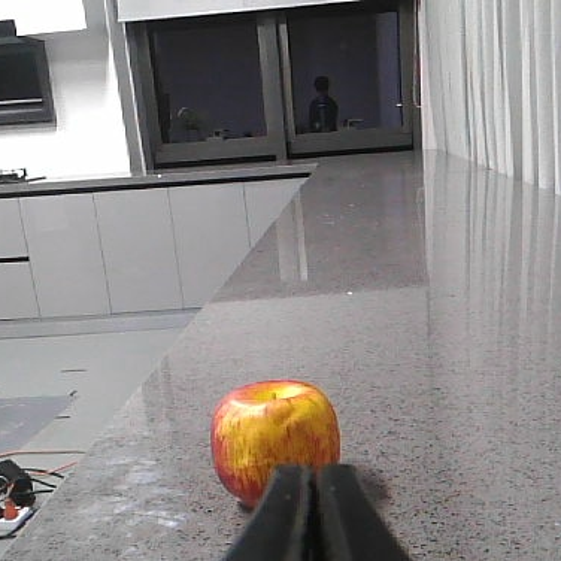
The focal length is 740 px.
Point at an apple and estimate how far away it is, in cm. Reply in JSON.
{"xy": [273, 437], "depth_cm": 38.3}
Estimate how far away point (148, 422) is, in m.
0.551
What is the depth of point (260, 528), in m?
0.095
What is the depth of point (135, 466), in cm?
48.1
